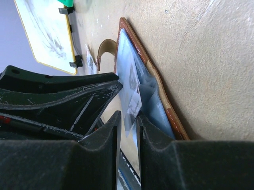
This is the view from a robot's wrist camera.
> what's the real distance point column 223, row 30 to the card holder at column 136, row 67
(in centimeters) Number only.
7.2
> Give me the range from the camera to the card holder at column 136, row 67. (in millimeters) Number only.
131
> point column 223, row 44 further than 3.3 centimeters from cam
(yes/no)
Yes
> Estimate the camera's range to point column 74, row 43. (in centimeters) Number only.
55.6
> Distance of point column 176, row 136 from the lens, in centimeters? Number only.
10.7
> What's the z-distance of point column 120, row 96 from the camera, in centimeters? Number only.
20.6
